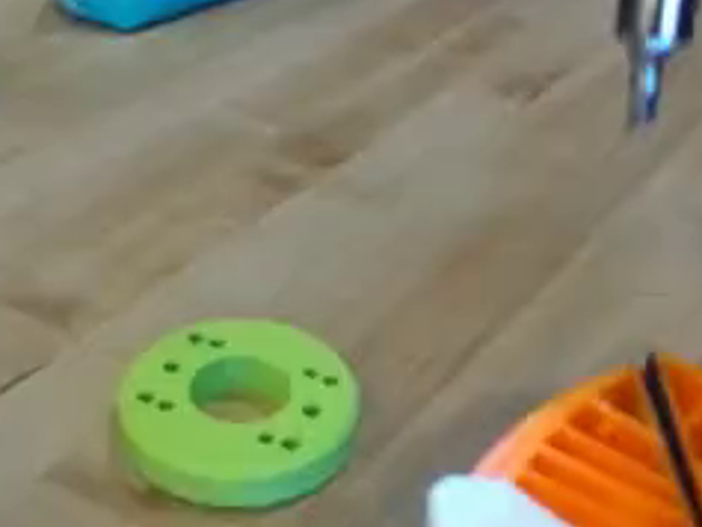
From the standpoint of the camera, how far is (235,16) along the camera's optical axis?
28.90 inches

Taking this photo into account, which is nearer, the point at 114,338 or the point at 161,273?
the point at 114,338

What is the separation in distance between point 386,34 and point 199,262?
290mm

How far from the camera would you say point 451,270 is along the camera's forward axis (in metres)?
0.504

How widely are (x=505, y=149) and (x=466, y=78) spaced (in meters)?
0.087

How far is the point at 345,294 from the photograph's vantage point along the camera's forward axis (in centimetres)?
48.3

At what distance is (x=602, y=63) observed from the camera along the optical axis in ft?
2.332

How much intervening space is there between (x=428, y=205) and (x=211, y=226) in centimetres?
11.0

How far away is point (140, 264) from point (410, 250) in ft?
0.413

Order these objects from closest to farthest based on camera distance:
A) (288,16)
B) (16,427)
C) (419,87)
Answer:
1. (16,427)
2. (419,87)
3. (288,16)

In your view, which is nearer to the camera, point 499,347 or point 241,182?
point 499,347

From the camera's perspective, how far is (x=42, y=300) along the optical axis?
46.6cm

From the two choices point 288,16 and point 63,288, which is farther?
point 288,16

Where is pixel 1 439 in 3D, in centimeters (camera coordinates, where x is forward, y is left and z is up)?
(39.6, 12.9, -6.5)

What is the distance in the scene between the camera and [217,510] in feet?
1.225

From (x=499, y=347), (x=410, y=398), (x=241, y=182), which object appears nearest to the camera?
(x=410, y=398)

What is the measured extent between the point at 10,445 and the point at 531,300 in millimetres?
233

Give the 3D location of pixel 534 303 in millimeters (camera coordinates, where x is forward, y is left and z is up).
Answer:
(488, -84, -18)

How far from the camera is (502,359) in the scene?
17.81 inches

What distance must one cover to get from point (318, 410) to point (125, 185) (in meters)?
0.206

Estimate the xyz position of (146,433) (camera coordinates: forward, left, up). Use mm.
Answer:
(377, 72, -60)

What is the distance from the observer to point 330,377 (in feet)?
1.336

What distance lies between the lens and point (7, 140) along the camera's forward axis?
577 millimetres
